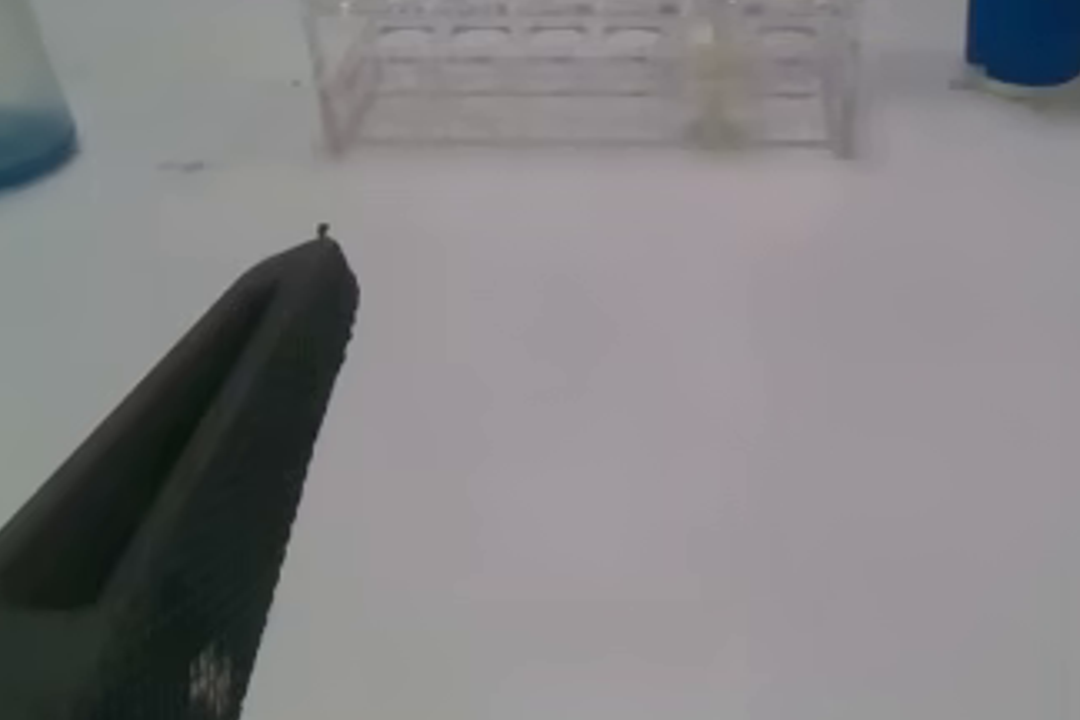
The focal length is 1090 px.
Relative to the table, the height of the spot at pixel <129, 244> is 0.0 in.
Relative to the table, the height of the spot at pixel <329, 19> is 2.2 in.
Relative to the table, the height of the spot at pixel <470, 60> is 1.0 in.
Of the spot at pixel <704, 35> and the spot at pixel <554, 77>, the spot at pixel <554, 77> is lower.
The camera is 9.9 in above the table.
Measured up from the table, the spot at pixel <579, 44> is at 1.2 in.
